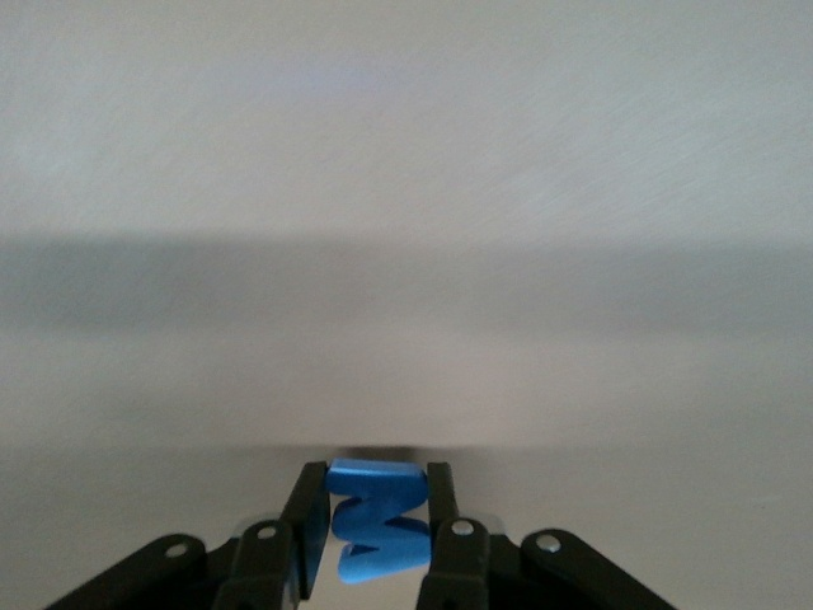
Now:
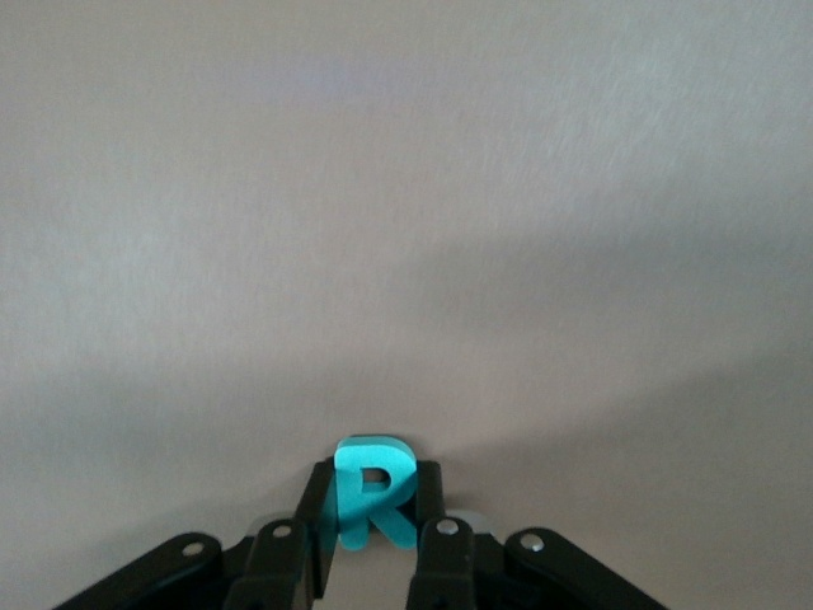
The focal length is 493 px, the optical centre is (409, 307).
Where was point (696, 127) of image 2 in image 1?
[175, 422]
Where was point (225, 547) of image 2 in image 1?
on the gripper
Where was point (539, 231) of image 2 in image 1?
[19, 464]
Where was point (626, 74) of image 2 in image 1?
[122, 361]
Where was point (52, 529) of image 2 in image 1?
out of view
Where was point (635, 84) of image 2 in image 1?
[129, 372]
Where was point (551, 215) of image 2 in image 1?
[33, 454]
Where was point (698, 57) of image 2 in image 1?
[188, 367]
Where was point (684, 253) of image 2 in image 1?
[143, 517]
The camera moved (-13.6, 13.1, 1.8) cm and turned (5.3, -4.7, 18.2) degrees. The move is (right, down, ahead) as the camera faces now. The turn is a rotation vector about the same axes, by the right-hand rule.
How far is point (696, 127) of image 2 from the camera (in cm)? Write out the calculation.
Same point in image 1: (175, 422)
Lens distortion: small
Without the rotation = (175, 422) rotated by (-5.3, 4.7, -18.2) degrees = (270, 528)
Shift in x = 270 - 696 = -426 px
Pixels from centre = 270 - 409 = -139 px
Depth = (focal length * move right - pixels from centre * move ahead) / shift = (493 * (-13.6) - (-139) * 1.8) / (-426) = (-6704.8 - (-250.2)) / (-426) = -6454.6 / (-426) = 15.2 cm
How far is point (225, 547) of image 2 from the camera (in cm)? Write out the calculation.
Same point in image 1: it moves with the camera, so can't triangulate
Estimated depth ≈ 16.4 cm
